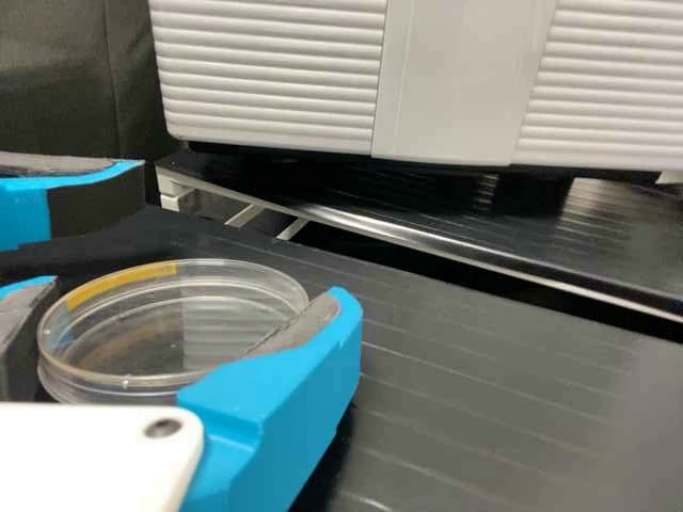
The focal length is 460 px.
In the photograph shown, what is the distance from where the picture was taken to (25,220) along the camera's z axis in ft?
0.657

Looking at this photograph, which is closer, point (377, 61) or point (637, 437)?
point (637, 437)

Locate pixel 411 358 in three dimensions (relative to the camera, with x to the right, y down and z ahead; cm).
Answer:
(3.0, 4.5, 20.3)

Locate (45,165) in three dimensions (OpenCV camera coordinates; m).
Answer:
(-0.134, -0.040, 0.213)

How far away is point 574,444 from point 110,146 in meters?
0.625

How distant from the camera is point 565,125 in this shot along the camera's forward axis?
0.975 feet

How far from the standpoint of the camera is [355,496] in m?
0.151

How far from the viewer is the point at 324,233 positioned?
333 millimetres

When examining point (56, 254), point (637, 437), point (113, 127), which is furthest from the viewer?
point (113, 127)

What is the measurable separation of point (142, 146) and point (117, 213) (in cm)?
46.9

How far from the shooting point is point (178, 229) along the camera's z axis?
280 millimetres

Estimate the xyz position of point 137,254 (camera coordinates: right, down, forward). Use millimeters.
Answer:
(-112, 0, 255)

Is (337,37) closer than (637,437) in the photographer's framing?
No

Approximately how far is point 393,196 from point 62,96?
0.432 metres

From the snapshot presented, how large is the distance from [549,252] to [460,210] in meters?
0.070

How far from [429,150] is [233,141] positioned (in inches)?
5.06

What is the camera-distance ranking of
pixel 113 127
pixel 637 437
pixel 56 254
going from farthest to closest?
pixel 113 127, pixel 56 254, pixel 637 437

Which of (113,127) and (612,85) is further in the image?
(113,127)

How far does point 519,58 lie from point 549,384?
0.187 meters

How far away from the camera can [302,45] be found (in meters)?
0.272

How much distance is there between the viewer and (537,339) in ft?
0.727

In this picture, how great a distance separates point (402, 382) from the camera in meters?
0.191

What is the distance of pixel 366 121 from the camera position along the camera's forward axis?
0.295 meters
